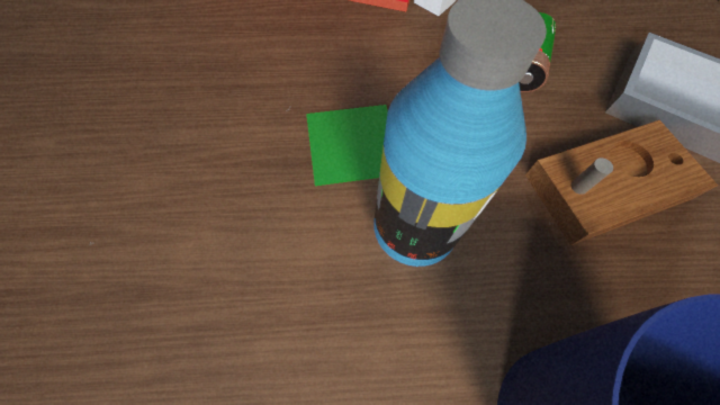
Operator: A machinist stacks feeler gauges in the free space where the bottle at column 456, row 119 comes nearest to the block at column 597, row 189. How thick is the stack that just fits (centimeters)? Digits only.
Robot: 6.6
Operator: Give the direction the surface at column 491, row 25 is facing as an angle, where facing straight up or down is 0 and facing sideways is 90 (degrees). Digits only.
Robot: 0
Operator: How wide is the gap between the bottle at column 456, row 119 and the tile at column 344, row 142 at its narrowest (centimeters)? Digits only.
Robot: 1.2
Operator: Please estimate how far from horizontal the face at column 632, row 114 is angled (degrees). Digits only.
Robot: 90
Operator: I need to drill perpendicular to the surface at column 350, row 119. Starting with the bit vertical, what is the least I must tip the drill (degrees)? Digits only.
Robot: 0
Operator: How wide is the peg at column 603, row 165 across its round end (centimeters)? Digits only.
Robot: 1.1
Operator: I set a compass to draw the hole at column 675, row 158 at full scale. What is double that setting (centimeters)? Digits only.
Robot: 1.0
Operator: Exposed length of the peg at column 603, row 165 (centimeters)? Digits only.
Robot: 2.8
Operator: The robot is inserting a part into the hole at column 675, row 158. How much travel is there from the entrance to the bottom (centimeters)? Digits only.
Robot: 0.7
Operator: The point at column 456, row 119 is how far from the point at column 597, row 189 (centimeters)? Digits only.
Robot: 17.8
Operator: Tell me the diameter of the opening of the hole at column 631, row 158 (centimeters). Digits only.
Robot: 3.0
